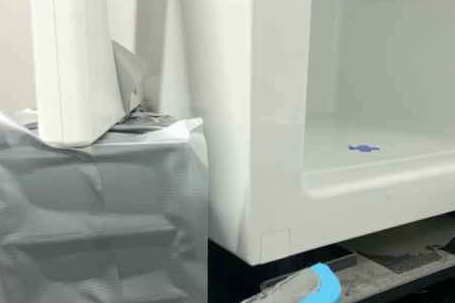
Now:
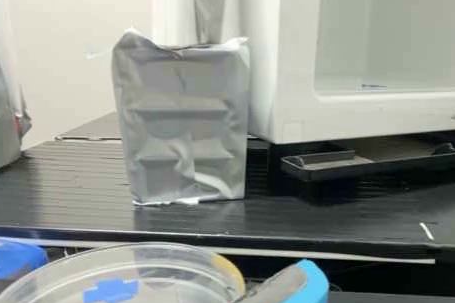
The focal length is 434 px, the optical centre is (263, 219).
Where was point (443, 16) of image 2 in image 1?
[431, 55]
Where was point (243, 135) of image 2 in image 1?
[202, 262]
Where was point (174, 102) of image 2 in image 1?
[85, 226]
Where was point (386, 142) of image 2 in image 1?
[390, 227]
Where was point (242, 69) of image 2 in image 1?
[196, 168]
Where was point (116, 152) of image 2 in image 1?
hidden
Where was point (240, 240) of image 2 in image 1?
out of view
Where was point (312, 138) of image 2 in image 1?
[302, 249]
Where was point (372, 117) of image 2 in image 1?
[379, 207]
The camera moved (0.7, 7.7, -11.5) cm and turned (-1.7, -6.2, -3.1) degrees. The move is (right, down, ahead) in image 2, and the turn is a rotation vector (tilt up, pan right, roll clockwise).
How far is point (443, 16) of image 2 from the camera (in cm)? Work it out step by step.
Same point in image 1: (431, 55)
Lens distortion: small
Corrected for the turn = (431, 55) rotated by (1.7, 6.2, 3.1) degrees = (500, 42)
Disparity in x = 500 − 443 = 57 px
Pixels from centre = 500 − 263 = 237 px
Depth = (focal length × move right − pixels from centre × move ahead) / disparity = (434 × 0.7 − 237 × (-11.5)) / 57 = (303.8 − (-2725.5)) / 57 = 3029.3 / 57 = 53.1 cm
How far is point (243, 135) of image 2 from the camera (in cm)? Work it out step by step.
Same point in image 1: (202, 262)
Lens distortion: small
Corrected for the turn = (202, 262) rotated by (1.7, 6.2, 3.1) degrees = (248, 247)
Disparity in y = 247 − 135 = 112 px
Pixels from centre = 247 − 219 = 28 px
Depth = (focal length × move down − pixels from centre × move ahead) / disparity = (434 × 7.7 − 28 × (-11.5)) / 112 = (3341.8 − (-322)) / 112 = 3663.8 / 112 = 32.7 cm
